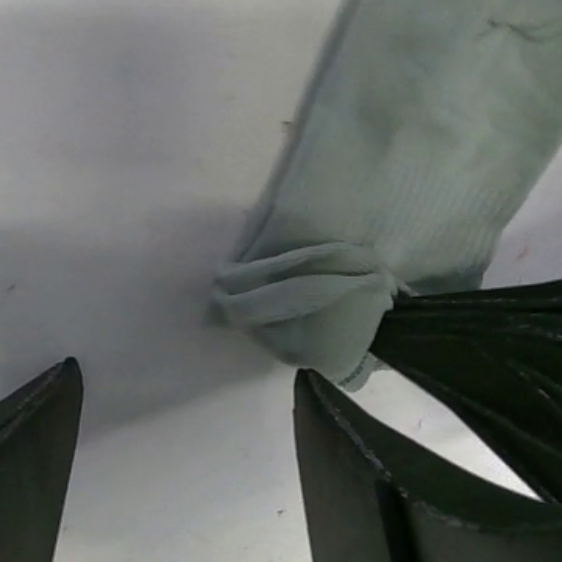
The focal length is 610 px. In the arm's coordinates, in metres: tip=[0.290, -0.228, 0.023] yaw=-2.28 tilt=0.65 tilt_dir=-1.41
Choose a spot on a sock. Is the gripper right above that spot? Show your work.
Sock: at (462, 131)
Going straight down, the gripper lands at: (163, 354)
Offset right in the image ≈ 0.088 m
Offset up in the image ≈ 0.054 m
Image right, in the arm's axes = (cos(yaw), sin(yaw)) = (cos(-2.28), sin(-2.28)) = (-0.651, -0.759)
Image up, in the arm's axes = (-sin(yaw), cos(yaw)) = (0.759, -0.651)
Move = offset right * image right + offset up * image up = 0.088 * (-0.651, -0.759) + 0.054 * (0.759, -0.651) = (-0.016, -0.102) m
Goal = tip + move = (0.290, -0.228) + (-0.016, -0.102) = (0.274, -0.330) m
Length of the move = sqrt((-0.016)^2 + (-0.102)^2) = 0.103 m
Lined up (within 0.02 m)? 0.103 >= 0.02, so no
